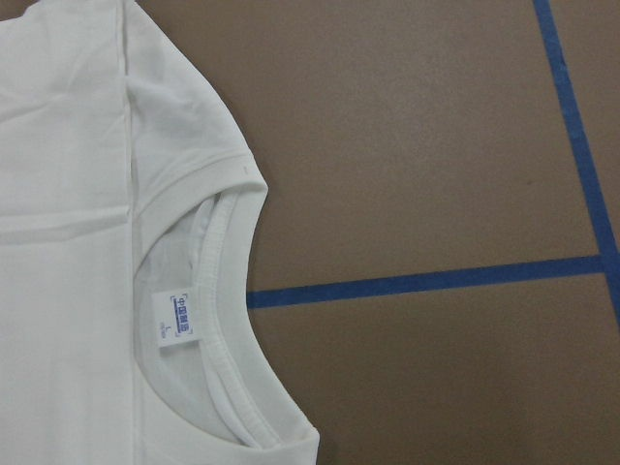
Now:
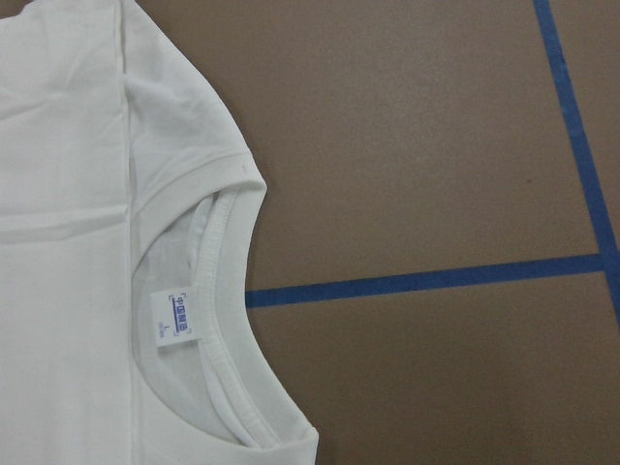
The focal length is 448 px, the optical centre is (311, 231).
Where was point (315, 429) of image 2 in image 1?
[316, 429]
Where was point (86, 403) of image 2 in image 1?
[88, 403]
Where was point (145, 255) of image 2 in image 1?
[147, 256]
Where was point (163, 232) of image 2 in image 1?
[164, 233]
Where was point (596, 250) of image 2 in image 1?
[596, 251]
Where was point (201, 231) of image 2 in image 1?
[203, 232]
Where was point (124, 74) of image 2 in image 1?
[126, 75]
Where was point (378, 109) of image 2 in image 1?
[379, 111]
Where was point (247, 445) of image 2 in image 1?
[248, 445]
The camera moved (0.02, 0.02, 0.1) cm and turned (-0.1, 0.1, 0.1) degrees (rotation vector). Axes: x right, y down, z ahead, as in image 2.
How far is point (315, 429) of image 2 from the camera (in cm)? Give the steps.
Match in image 1: (316, 429)
Lens distortion: small
Without the rotation = (316, 429) rotated by (0.1, -0.1, -0.1) degrees = (316, 428)
Parallax in x = 316 - 315 = 1 px, too small to triangulate
Estimated depth ~ 23.5 cm
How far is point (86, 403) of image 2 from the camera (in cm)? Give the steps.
Match in image 1: (88, 403)
Lens distortion: small
Without the rotation = (88, 403) rotated by (0.1, -0.1, -0.1) degrees = (87, 403)
Parallax in x = 87 - 86 = 1 px, too small to triangulate
Estimated depth ~ 24.8 cm
